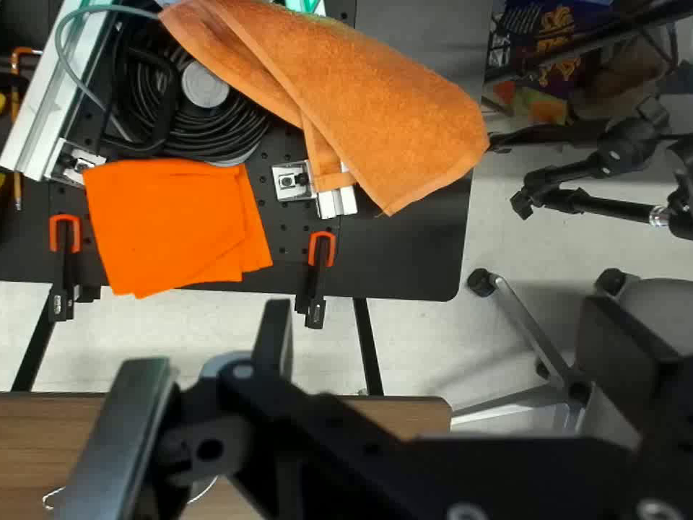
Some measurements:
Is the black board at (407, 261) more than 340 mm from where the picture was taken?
Yes.
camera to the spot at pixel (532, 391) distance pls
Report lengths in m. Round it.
1.26 m.
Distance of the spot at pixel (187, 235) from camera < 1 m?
Yes.
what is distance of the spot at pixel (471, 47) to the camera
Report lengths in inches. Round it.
23 in.
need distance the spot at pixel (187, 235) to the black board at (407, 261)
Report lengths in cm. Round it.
25 cm.
